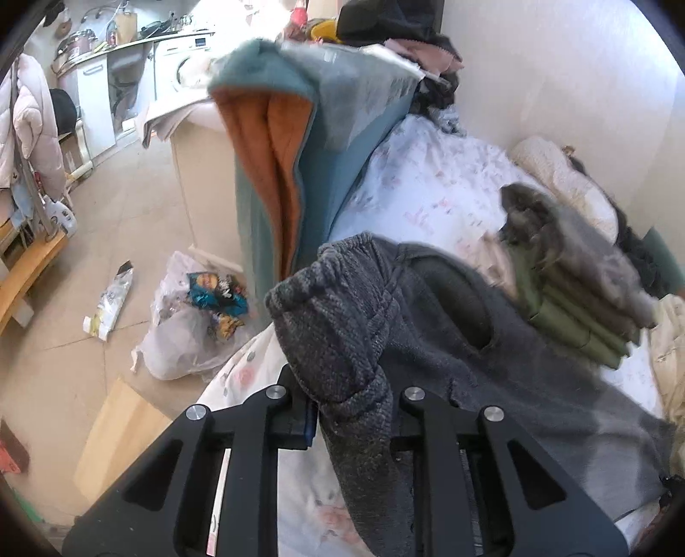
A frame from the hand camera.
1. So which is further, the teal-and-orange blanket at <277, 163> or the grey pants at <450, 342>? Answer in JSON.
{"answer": "grey pants"}
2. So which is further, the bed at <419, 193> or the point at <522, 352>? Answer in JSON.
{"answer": "bed at <419, 193>"}
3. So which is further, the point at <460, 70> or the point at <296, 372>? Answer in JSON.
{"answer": "point at <460, 70>"}
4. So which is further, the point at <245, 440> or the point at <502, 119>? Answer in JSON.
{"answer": "point at <502, 119>"}
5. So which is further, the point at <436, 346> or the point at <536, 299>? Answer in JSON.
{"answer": "point at <536, 299>"}
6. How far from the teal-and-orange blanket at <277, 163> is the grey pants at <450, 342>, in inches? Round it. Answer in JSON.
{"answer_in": 7}
